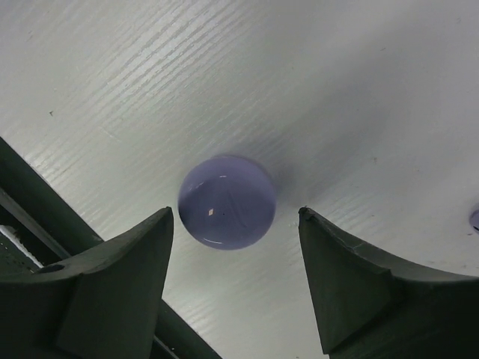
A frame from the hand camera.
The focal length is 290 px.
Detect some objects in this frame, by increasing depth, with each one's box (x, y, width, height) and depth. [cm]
- purple round object: [178, 156, 98, 94], 13.4 cm
- purple round object: [469, 210, 10, 23], 15.1 cm

